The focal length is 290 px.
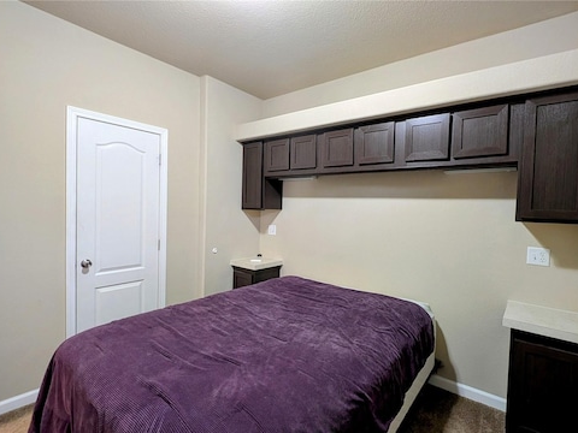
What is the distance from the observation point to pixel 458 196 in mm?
2240

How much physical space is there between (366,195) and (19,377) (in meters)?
3.09

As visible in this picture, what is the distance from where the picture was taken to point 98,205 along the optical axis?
257cm

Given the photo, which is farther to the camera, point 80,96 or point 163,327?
point 80,96

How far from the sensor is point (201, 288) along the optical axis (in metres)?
3.23

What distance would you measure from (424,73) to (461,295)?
1.92 m

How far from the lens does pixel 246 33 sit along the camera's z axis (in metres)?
2.33

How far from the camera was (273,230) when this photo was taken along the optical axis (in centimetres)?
364

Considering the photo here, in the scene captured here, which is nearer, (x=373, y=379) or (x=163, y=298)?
(x=373, y=379)

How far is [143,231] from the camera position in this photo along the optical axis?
2.86 metres

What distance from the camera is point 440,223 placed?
233cm

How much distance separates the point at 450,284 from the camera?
228 cm

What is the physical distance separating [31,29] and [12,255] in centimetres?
162

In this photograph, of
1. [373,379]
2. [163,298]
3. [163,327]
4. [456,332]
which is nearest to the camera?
[373,379]

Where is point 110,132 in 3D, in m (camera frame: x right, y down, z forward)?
(-1.50, -0.71, 2.61)

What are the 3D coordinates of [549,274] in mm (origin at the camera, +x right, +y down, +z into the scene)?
(1841, 412, 1864)

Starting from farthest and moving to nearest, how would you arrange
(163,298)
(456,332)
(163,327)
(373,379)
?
(163,298) > (456,332) > (163,327) > (373,379)

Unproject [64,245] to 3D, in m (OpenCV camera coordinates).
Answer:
(-1.73, 0.23, 2.43)

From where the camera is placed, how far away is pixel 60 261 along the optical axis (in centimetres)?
242

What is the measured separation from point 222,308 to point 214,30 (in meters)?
2.14

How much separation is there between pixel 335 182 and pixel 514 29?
188 cm

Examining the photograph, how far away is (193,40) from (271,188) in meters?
1.60
